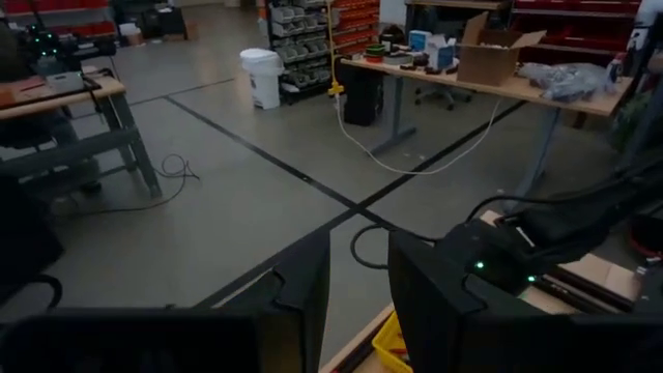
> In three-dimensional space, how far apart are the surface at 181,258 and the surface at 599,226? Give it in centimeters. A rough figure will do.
200 cm
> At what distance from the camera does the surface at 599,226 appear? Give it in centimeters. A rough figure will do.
37 cm
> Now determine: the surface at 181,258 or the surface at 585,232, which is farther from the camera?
The surface at 181,258
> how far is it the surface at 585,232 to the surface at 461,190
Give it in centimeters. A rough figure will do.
224 cm
